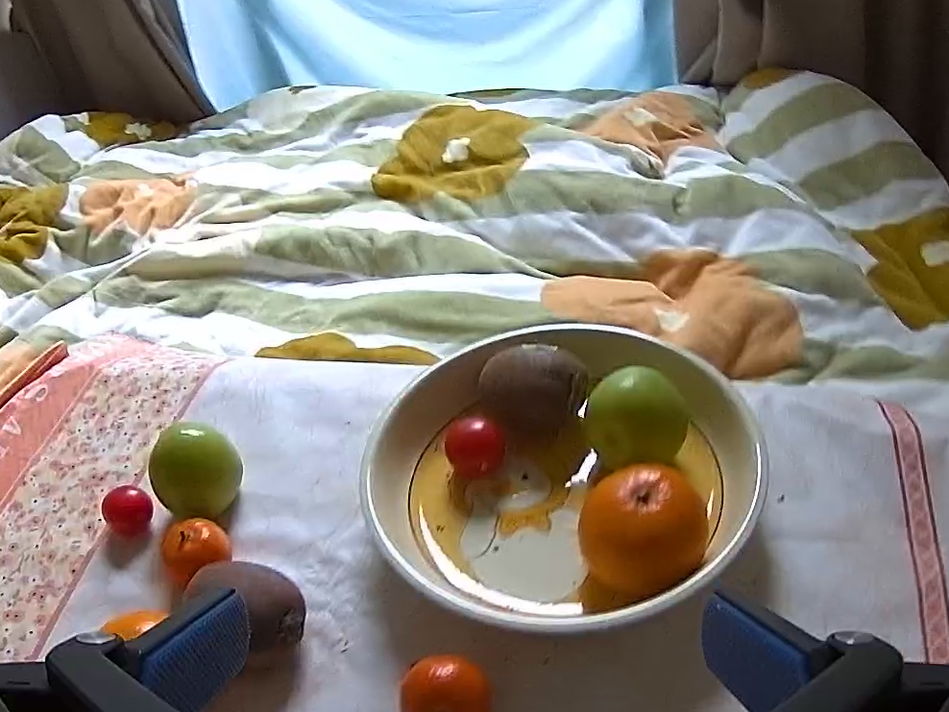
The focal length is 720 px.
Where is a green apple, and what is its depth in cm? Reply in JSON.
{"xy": [639, 409], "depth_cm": 33.7}
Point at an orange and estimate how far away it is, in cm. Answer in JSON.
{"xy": [642, 522], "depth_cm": 29.1}
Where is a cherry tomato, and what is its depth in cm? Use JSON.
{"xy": [475, 444], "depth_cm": 36.7}
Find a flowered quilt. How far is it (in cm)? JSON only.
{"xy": [460, 217], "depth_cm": 92.8}
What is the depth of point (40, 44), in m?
1.38
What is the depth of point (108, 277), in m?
1.01
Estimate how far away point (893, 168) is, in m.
0.84
